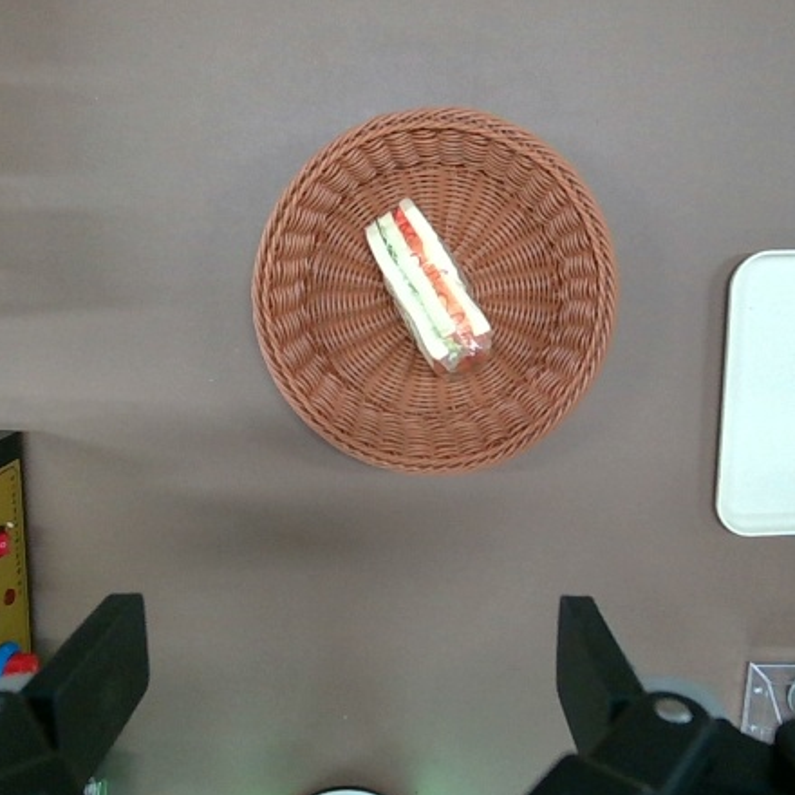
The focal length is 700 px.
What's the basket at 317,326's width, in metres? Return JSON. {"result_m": 0.296}
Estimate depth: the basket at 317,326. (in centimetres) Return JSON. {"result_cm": 61.0}
